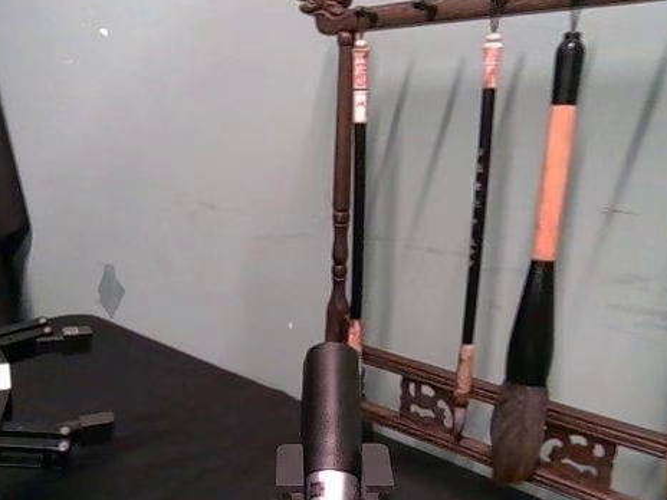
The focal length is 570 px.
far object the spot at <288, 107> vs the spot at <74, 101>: spot at <74, 101>
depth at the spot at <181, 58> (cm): 59.0
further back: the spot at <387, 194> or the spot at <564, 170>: spot at <387, 194>
